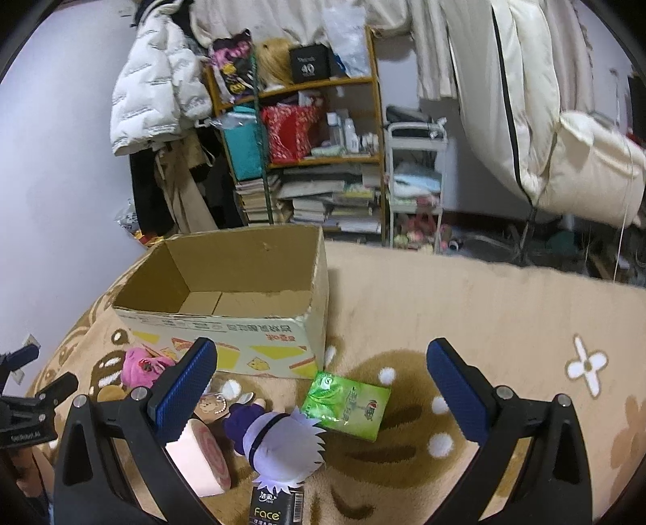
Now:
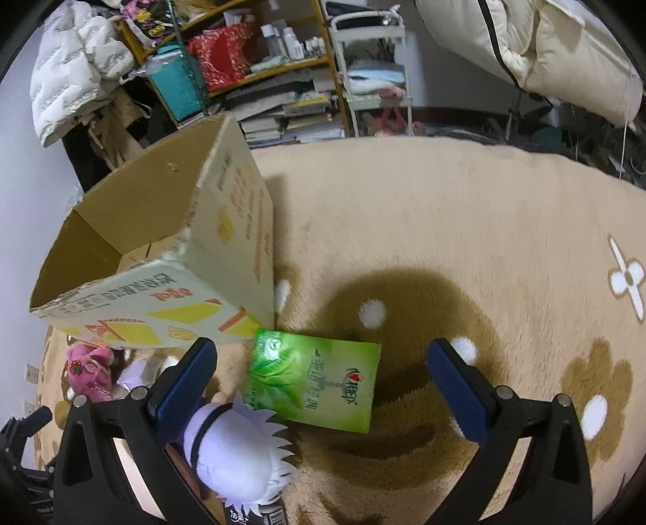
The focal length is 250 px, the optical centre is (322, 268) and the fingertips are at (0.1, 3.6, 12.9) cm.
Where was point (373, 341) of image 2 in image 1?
[387, 388]
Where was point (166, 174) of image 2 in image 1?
[259, 250]
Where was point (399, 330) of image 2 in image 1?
[401, 387]
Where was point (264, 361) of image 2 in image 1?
[320, 389]
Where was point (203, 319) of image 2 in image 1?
[285, 357]
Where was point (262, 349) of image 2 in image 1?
[319, 382]
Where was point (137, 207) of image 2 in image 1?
[224, 263]
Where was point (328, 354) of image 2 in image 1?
[360, 390]
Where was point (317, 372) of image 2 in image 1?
[352, 399]
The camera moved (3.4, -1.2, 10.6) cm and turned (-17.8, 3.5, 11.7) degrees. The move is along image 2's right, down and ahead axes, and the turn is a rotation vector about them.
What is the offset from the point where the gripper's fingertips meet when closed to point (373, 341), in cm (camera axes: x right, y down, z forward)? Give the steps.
Match in image 1: (387, 388)
Lens distortion: too large to triangulate
Depth ≈ 16.1 cm
Right of the camera ≈ 3.5 cm
Down from the camera ≈ 4.9 cm
From the fingertips = (right, down, depth) - fingertips = (3.5, 4.9, 16.1) - (0.1, 3.6, 12.9) = (3.4, 1.3, 3.2) cm
Between the fingers? no
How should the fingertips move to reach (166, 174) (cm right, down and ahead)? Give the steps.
Match in image 1: (259, 250)
Lens distortion: too large to triangulate
Depth ≈ 19.4 cm
Right of the camera ≈ -15.0 cm
Down from the camera ≈ -9.0 cm
From the fingertips = (right, down, depth) - fingertips = (-15.0, -9.0, 19.4) - (0.1, 3.6, 12.9) = (-15.1, -12.6, 6.5) cm
Between the fingers? no
